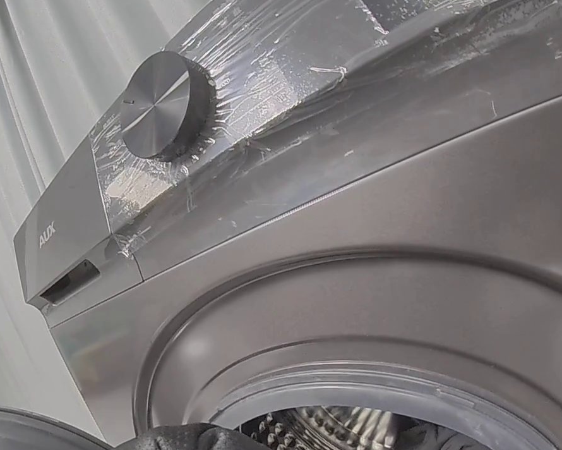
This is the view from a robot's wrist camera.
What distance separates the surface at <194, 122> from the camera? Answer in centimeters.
Maybe 15.8 cm.
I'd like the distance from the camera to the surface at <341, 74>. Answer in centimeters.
That's 13.3 cm.
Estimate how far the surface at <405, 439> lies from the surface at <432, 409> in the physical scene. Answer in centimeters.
Approximately 37.1 cm.
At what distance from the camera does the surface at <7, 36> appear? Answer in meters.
It's about 0.984 m away.
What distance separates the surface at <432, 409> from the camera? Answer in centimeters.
Estimated at 15.1 cm.
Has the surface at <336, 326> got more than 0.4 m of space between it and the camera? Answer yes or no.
no
